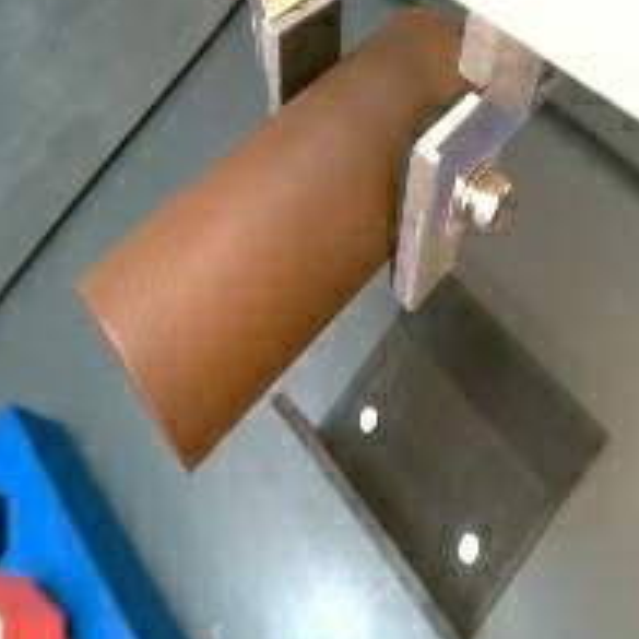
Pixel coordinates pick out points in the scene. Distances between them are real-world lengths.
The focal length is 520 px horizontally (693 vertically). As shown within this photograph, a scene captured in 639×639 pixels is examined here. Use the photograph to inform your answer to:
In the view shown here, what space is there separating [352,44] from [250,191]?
0.30 metres

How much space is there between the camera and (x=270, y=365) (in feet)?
0.41

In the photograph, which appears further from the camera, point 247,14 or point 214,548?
point 247,14

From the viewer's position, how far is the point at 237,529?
1.033 ft

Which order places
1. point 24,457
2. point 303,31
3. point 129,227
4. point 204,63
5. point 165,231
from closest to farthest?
point 165,231, point 303,31, point 24,457, point 129,227, point 204,63

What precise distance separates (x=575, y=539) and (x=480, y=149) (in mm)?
210

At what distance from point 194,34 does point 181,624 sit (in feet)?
1.10

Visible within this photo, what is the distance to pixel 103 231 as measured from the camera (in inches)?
16.05

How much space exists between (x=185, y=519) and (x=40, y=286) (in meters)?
0.20

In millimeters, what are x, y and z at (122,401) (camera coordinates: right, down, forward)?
(-138, 43, 361)

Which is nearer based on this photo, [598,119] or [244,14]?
[598,119]

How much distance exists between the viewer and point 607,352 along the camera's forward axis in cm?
28.7

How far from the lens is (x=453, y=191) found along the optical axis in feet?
0.40

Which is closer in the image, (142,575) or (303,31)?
(303,31)

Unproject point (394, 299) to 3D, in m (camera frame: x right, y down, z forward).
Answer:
(0.048, -0.009, 0.329)

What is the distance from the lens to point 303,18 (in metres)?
0.14

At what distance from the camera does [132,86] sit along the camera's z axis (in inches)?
16.27

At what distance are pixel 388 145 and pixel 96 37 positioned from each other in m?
0.35

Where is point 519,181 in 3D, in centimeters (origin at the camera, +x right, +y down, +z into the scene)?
(12.9, -6.7, 32.9)

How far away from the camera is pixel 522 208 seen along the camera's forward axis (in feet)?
1.06

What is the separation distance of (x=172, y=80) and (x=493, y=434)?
324 mm

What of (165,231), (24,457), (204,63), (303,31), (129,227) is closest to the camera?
(165,231)

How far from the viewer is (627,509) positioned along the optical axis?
0.26m
